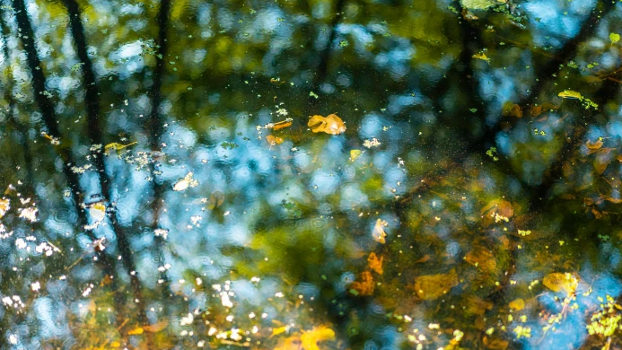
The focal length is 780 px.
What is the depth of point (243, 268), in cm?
113.2
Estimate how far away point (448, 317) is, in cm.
109.0
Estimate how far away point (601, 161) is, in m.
1.272
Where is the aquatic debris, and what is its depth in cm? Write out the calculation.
Pixel: (435, 284)
Edges: (415, 291), (458, 277)
Size in pixels = √((458 - 415)² + (291 - 277)²) = 45 px
Real size ≈ 6.5 cm
Depth = focal length × real size / size in pixels = 780 × 6.5 / 45 = 112.7 cm
